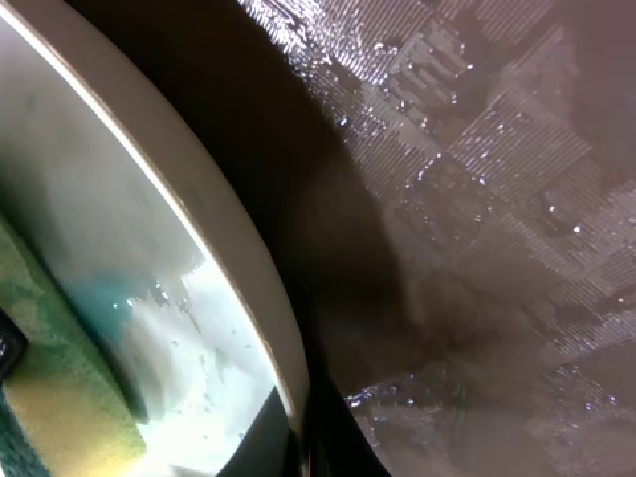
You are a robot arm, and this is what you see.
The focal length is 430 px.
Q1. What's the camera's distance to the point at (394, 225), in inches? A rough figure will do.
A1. I'd estimate 3 in.

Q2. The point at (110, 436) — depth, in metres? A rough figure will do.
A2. The depth is 0.13 m.

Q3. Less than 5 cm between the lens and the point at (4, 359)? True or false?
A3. false

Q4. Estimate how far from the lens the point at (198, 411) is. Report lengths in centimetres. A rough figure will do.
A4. That's 12 cm.

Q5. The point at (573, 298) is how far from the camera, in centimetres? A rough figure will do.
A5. About 6 cm from the camera.

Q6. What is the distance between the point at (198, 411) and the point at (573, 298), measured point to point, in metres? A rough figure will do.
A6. About 0.10 m, straight-line.

